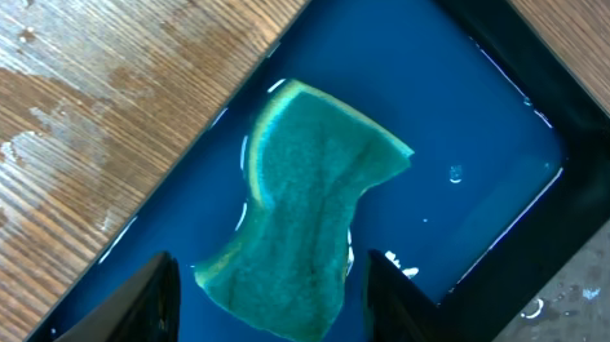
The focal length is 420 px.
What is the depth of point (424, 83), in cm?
21.6
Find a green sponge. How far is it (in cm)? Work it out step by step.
Location: (323, 154)
Edge pixels: (247, 322), (349, 107)
Size in pixels = √((349 − 247)² + (322 − 107)²) = 238 px
Physical size ≈ 11.4 cm
Depth = focal length × physical size / size in pixels = 420 × 11.4 / 238 = 20.1 cm
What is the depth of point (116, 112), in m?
0.199
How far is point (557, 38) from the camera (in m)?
0.228
